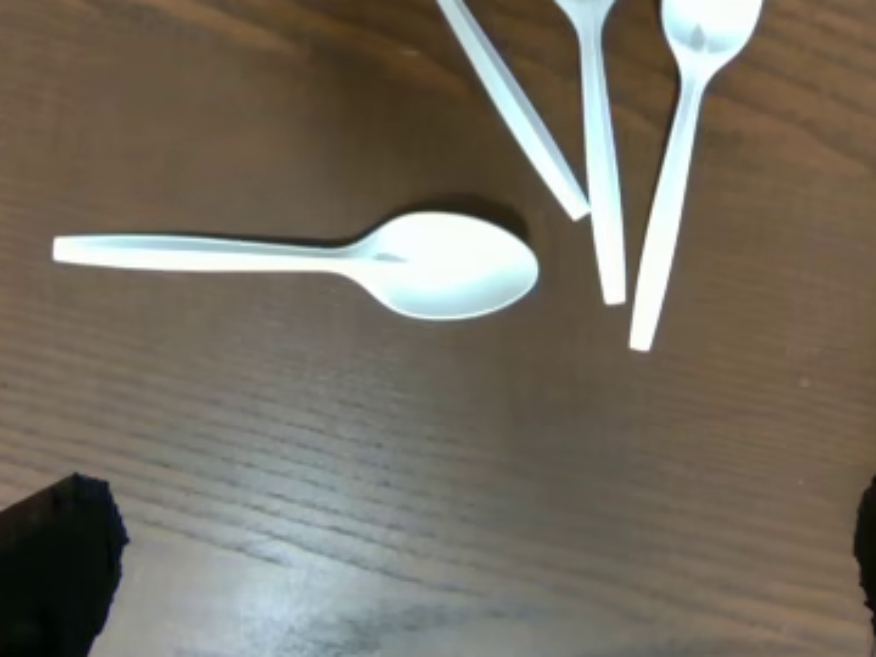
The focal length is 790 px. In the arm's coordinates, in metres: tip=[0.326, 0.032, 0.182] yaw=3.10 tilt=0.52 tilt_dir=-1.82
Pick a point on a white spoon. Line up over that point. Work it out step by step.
White spoon: at (439, 264)
Where the gripper would land: (415, 360)
Offset right in the image ~ 0.008 m
Offset up in the image ~ 0.035 m
Image right, in the arm's axes = (cos(yaw), sin(yaw)) = (cos(3.10), sin(3.10)) = (-0.999, 0.042)
Image up, in the arm's axes = (-sin(yaw), cos(yaw)) = (-0.042, -0.999)
Move = offset right * image right + offset up * image up = 0.008 * (-0.999, 0.042) + 0.035 * (-0.042, -0.999) = (-0.009, -0.035) m
New position = tip + move = (0.326, 0.032) + (-0.009, -0.035) = (0.317, -0.003) m
Length of the move = sqrt((-0.009)**2 + (-0.035)**2) = 0.036 m
Lined up to begin with (within 0.02 m)? 0.036 >= 0.02, so no
